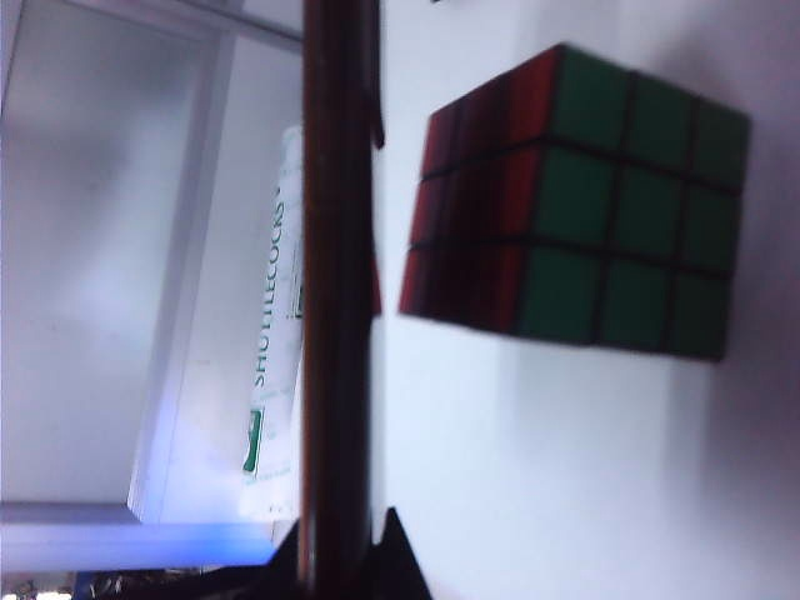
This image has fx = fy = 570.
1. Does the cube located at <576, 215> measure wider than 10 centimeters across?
Nope.
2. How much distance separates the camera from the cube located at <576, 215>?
Around 4.3 inches.
